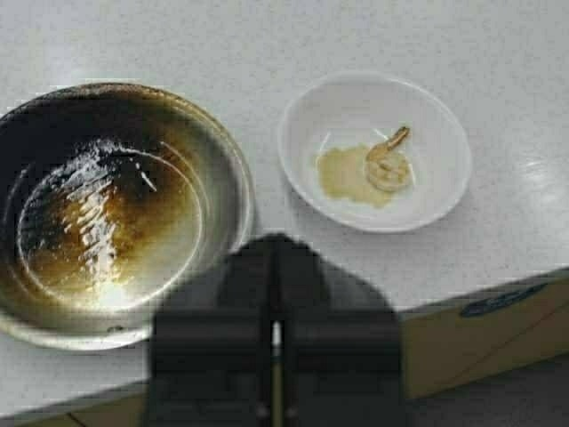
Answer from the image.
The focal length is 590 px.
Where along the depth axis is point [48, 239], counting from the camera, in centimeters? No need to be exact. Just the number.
45
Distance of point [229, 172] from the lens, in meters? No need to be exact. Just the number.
0.46
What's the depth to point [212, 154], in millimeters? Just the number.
473
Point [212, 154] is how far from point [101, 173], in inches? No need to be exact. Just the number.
4
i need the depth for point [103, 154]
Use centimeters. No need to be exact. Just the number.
48
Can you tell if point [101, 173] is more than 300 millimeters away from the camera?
yes
